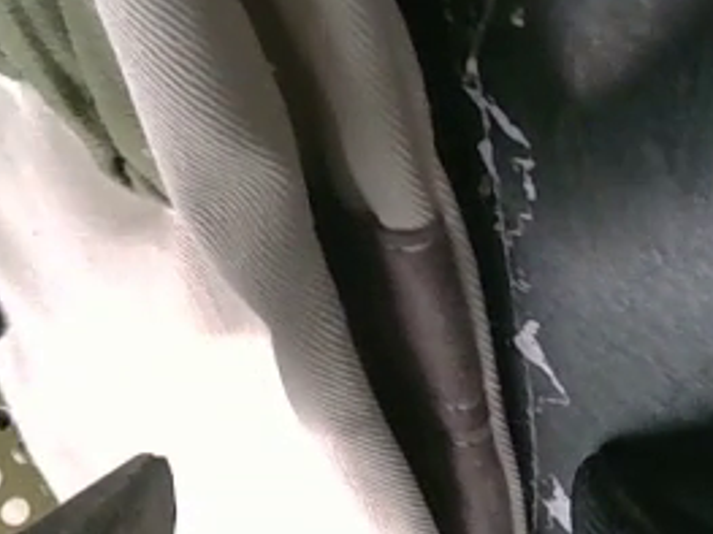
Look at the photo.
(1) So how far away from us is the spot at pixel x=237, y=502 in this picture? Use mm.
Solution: 186 millimeters.
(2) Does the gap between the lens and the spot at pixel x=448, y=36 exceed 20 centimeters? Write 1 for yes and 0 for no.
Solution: 0
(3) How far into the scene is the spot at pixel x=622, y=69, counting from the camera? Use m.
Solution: 0.102 meters.
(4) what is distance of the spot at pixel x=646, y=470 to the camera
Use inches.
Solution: 5.3 inches.
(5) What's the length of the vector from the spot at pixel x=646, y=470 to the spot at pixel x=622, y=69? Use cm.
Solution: 5.8 centimeters.
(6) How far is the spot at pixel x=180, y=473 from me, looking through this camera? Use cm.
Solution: 19.4 centimeters.
